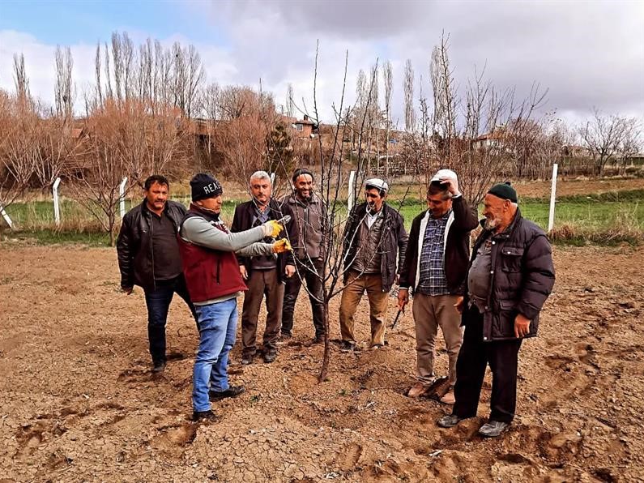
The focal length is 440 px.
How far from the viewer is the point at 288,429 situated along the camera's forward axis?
2928 millimetres

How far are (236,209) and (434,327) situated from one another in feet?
6.52

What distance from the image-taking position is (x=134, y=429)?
300 centimetres

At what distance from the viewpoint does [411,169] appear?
7280 mm

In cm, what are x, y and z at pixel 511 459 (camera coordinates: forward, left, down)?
(262, -112, 128)

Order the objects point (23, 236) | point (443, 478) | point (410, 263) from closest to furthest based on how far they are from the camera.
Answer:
point (443, 478) < point (410, 263) < point (23, 236)

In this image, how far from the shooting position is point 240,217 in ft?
13.1

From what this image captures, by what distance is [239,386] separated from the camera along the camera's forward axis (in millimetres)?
3563

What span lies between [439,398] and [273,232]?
1.83 meters

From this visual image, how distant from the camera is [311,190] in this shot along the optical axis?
4301 mm

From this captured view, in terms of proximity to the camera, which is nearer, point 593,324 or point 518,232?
point 518,232

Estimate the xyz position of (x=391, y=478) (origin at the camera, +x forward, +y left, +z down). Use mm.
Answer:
(2468, -388, 1320)

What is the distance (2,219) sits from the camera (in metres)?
13.2

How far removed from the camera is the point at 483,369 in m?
2.99

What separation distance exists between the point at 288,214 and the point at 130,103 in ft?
55.6

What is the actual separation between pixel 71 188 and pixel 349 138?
11.4m

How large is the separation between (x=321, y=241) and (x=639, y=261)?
6.41 meters

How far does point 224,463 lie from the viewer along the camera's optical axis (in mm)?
2581

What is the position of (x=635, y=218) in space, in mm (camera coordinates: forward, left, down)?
(9994, -7073, -521)

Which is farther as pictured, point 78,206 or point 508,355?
point 78,206

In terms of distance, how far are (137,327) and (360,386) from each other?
300 cm

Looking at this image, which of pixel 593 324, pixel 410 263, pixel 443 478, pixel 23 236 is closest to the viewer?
pixel 443 478

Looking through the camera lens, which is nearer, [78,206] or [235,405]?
[235,405]
